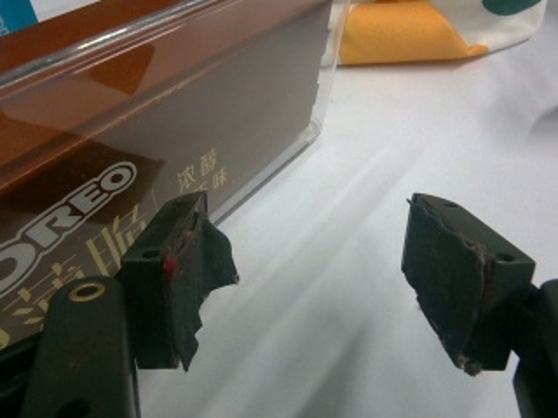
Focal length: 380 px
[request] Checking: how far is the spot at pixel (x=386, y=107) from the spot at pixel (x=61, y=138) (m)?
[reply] 0.158 metres
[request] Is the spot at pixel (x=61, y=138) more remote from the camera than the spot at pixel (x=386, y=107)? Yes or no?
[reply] no
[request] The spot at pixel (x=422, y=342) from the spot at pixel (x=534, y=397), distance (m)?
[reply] 0.065 metres
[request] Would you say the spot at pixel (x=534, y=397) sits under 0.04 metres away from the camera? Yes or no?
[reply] no
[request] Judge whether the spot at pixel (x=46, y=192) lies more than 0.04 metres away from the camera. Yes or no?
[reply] yes
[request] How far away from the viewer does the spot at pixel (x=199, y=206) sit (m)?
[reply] 0.087 metres
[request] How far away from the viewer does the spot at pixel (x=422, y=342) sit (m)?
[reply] 0.118 metres
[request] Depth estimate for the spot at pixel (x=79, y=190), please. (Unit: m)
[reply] 0.080 metres
